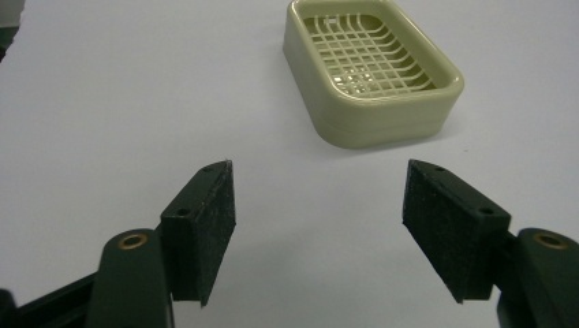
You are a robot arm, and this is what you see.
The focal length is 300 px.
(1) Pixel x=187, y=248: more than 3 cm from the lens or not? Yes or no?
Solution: yes
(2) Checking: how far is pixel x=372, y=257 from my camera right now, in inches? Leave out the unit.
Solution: 5
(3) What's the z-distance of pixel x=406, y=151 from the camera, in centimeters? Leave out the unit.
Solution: 18
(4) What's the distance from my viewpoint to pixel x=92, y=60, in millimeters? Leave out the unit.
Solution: 211
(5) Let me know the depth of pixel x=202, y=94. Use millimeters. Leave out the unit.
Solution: 196
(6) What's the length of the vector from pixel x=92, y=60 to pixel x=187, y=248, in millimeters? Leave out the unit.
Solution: 208
